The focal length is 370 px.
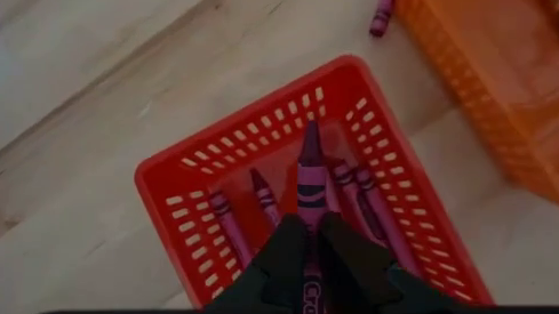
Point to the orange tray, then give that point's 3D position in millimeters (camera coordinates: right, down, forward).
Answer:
(506, 82), at (128, -42, 207)

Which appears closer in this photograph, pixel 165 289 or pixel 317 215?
pixel 317 215

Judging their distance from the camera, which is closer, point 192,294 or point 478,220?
point 192,294

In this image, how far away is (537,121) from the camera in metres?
0.204

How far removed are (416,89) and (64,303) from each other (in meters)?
0.248

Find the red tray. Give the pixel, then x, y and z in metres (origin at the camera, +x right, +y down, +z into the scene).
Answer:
(222, 150), at (-0.029, -0.003, 0.186)

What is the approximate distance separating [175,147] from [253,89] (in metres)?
0.073

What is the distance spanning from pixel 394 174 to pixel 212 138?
0.284 ft

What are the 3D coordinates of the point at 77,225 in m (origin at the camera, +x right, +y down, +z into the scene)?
(-0.125, 0.042, 0.227)

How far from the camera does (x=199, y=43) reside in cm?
22.4

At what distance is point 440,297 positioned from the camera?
0.197ft

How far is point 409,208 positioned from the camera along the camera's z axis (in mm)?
176

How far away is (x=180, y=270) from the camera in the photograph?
6.32 inches

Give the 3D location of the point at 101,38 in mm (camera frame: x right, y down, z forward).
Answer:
(-110, -73, 229)

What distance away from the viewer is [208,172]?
0.205 metres

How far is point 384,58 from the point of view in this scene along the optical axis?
214 millimetres

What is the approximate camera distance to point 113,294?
223 mm

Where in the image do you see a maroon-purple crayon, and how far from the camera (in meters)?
[309, 174], 0.100 meters

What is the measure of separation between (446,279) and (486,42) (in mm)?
133

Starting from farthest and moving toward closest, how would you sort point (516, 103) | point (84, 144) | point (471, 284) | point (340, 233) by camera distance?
point (84, 144) → point (516, 103) → point (471, 284) → point (340, 233)
